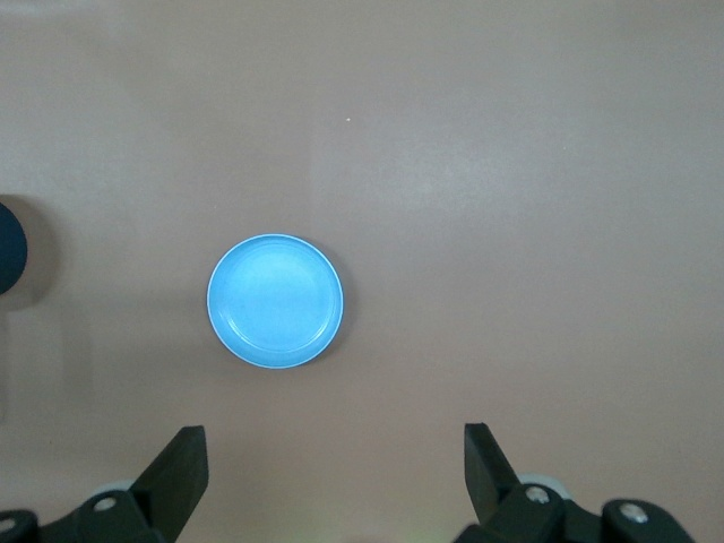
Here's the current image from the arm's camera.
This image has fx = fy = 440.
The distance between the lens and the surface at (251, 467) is 68.2 cm.
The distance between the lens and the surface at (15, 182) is 63.9 cm.
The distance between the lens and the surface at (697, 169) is 62.5 cm.
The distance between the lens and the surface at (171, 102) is 62.4 cm.
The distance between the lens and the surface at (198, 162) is 63.2 cm.
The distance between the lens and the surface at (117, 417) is 67.6 cm.
